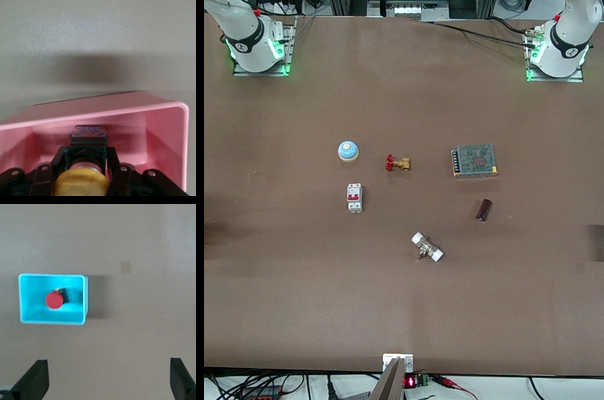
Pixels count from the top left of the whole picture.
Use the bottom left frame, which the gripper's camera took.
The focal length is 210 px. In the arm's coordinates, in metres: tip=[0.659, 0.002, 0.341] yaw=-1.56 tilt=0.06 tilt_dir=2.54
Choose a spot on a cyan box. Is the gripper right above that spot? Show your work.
Cyan box: pixel (26, 295)
Going straight down, the gripper lands at: (124, 291)
Error right in the image ≈ -0.222 m
Error up in the image ≈ 0.001 m
Image right, in the arm's axes = (cos(yaw), sin(yaw)) = (cos(-1.56), sin(-1.56)) = (0.011, -1.000)
Image up, in the arm's axes = (-sin(yaw), cos(yaw)) = (1.000, 0.011)
Move = error right * image right + error up * image up = -0.222 * (0.011, -1.000) + 0.001 * (1.000, 0.011) = (-0.001, 0.222) m
Target = tip + move = (0.659, 0.002) + (-0.001, 0.222) = (0.658, 0.224) m
Length of the move = sqrt((-0.001)^2 + 0.222^2) = 0.222 m
Lined up (within 0.02 m)? 0.222 >= 0.02, so no
